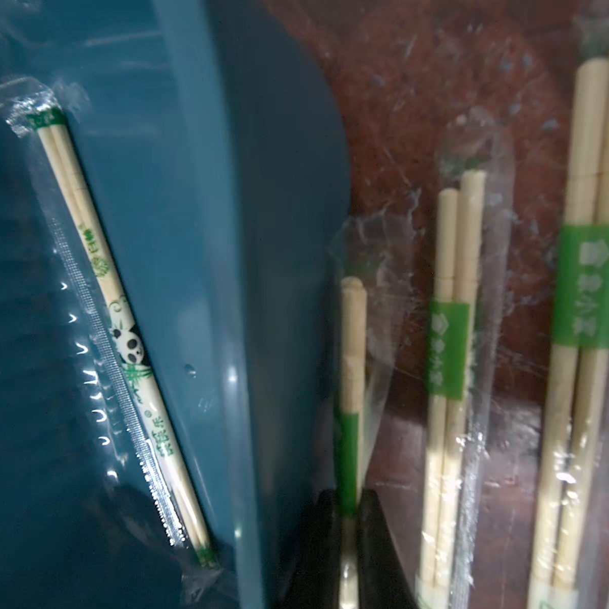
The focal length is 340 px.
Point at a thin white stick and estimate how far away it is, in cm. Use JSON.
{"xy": [53, 134], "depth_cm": 12.5}
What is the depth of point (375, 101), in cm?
9.0
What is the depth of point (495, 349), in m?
0.094
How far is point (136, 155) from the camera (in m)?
0.119
